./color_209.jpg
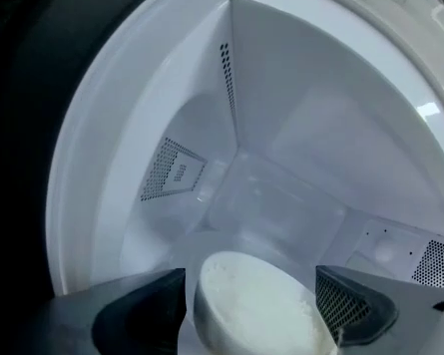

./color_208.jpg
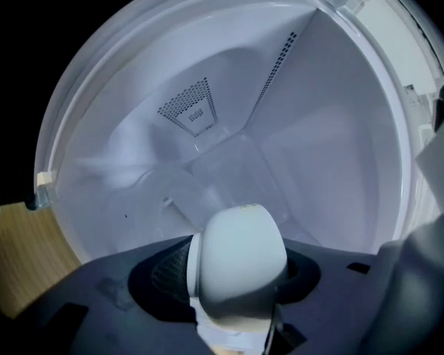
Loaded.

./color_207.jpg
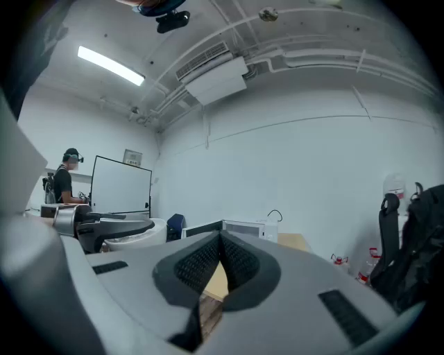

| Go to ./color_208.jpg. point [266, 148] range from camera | 22.7 cm. |
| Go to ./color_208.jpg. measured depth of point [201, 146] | 23.8 cm. |
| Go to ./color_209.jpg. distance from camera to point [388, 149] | 8.0 cm. |
